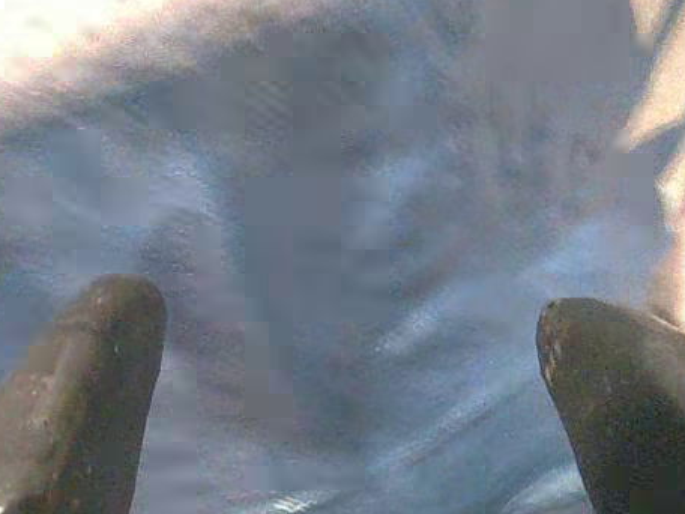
Question: Give me the depth of pixel (272, 11). (Unit: cm) Number only.
Answer: 15.9

Question: Work out how far pixel (448, 435) is from the camera's viewpoint. (Unit: cm) Number only.
Answer: 32.2

Question: Looking at this photo, what's the depth of pixel (128, 137) (cm)? Number only.
Answer: 16.3

Question: Could you estimate how far pixel (47, 197) is from the camera (cm)? Number only.
Answer: 16.4

